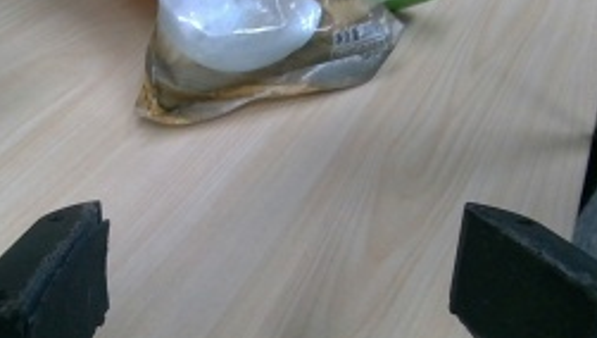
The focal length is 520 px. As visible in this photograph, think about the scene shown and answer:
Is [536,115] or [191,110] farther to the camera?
[536,115]

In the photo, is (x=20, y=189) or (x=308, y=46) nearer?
(x=20, y=189)

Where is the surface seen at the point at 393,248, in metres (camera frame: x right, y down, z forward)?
(0.037, 0.032, 0.208)

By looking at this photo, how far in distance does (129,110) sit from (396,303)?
5.67 inches

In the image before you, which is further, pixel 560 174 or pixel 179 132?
pixel 560 174

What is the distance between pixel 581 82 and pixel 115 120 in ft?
0.851

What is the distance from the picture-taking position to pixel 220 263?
0.620 ft

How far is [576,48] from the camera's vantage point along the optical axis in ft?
1.119

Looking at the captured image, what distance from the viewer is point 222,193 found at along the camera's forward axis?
211 millimetres

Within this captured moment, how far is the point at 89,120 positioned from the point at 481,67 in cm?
21.6

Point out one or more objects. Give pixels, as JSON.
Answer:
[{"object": "clear packet", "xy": [255, 17]}]

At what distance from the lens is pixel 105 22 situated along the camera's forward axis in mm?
277

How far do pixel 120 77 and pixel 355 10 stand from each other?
125 mm

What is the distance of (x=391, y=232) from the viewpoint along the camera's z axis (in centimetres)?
21.5

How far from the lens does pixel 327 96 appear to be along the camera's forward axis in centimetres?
26.7

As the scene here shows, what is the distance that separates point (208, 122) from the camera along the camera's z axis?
239 millimetres

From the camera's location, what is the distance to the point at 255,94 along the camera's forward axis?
0.246m

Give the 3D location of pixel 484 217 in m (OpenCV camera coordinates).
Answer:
(0.033, 0.009, 0.096)
